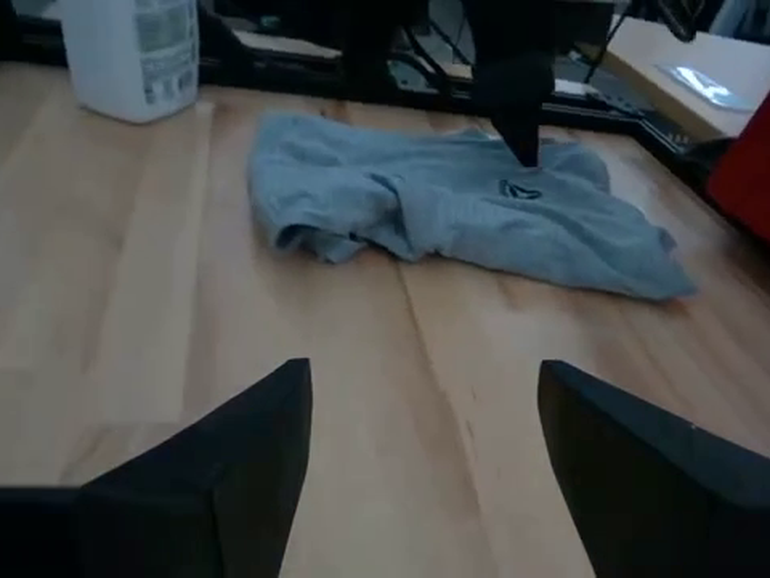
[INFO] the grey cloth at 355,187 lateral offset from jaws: Left: 2.6cm.
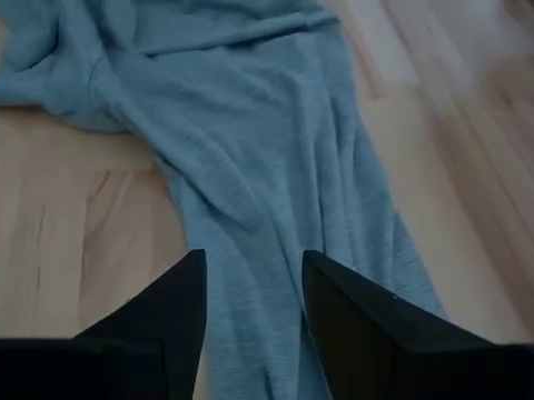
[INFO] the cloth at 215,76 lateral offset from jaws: Left: 1.7cm.
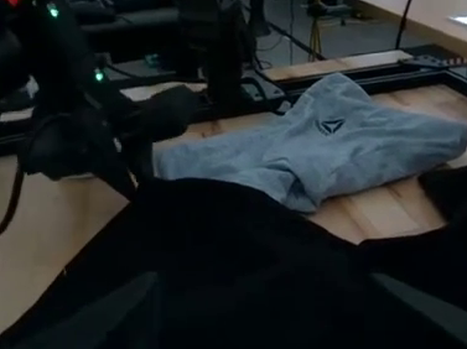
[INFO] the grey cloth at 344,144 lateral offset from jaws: Right: 12.1cm.
